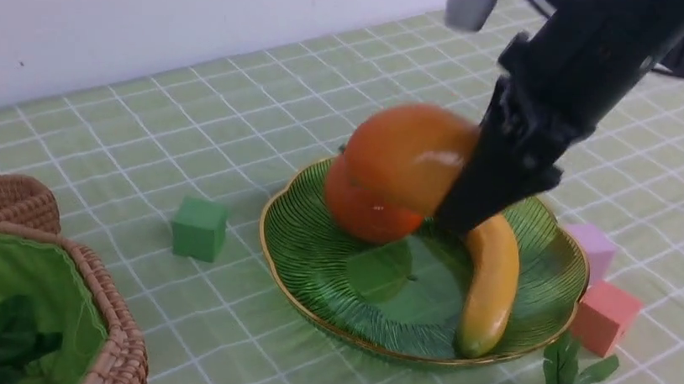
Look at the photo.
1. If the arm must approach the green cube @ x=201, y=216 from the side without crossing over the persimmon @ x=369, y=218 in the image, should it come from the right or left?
left
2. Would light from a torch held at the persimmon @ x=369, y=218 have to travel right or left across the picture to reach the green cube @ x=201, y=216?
left
